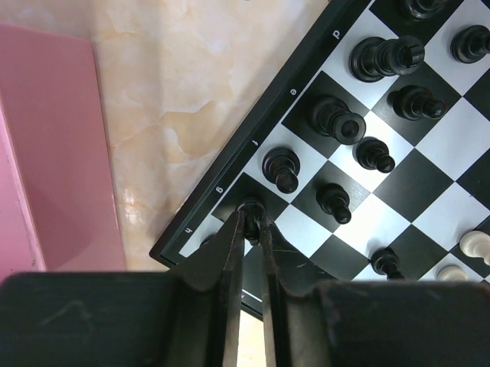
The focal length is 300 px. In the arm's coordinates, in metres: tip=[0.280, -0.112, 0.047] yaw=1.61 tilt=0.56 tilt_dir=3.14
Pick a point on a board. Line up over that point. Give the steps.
Board: at (418, 183)
Spot straight below the gripper: (251, 222)
Error right in the picture ≈ 0.091 m
Error up in the picture ≈ 0.013 m
Picture right, in the arm's axes = (cos(yaw), sin(yaw)) = (cos(1.61), sin(1.61)) = (-0.039, 0.999)
Picture up, in the arm's axes = (-sin(yaw), cos(yaw)) = (-0.999, -0.039)
Move = error right × picture right + error up × picture up = 0.091 × (-0.039, 0.999) + 0.013 × (-0.999, -0.039) = (-0.017, 0.090) m
New position = tip + move = (0.280, -0.112) + (-0.017, 0.090) = (0.263, -0.022) m
Length of the move = √((-0.017)² + 0.090²) = 0.092 m
Lined up before the move (within 0.02 m)? 0.092 ≥ 0.02, so no
